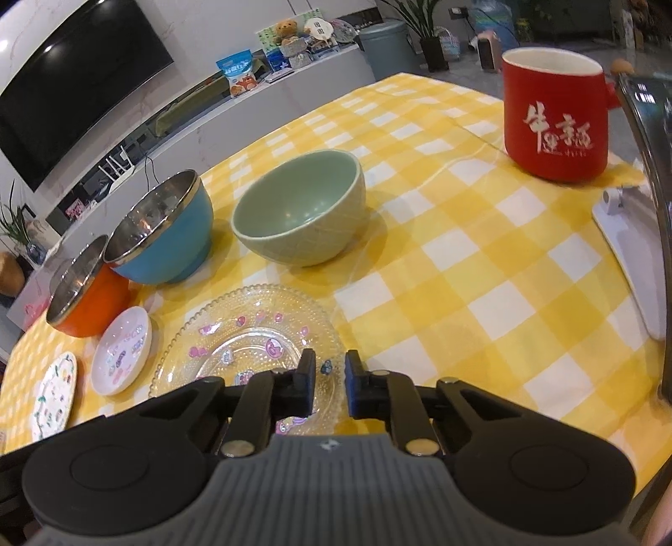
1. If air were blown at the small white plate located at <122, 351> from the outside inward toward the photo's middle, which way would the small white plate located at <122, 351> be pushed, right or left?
right
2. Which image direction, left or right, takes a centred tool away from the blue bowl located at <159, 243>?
right
